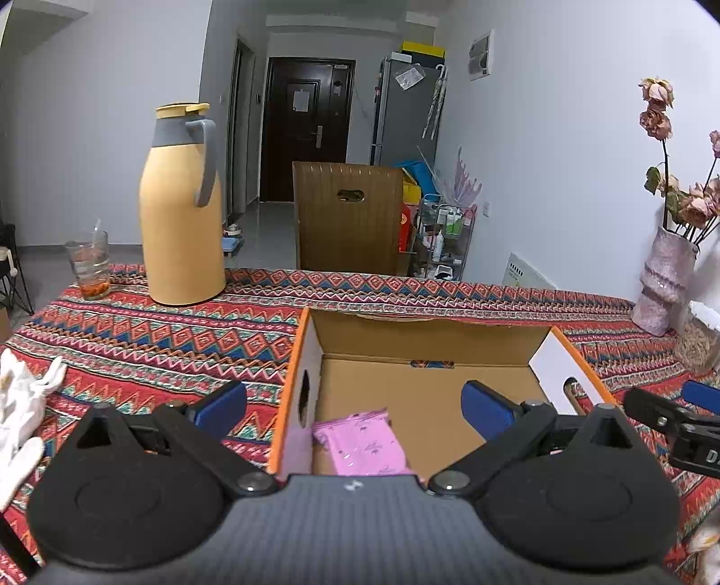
Prompt: Where along the depth axis is the spot at column 320, row 38, counting from the camera?
[A] 11.5 feet
[B] 5.8 feet
Response: A

Prompt: How far off is the spot at column 253, row 334 from whoever took this picture?
[A] 1.4 feet
[B] 0.8 feet
Response: A

Prompt: Is the spot at column 281, row 225 more in the foreground than the spot at column 344, row 337?
[A] No
[B] Yes
Response: A

Prompt: What's the distance from my viewpoint to the spot at column 434, row 56?
[A] 7.9 feet
[B] 13.6 feet
Response: A

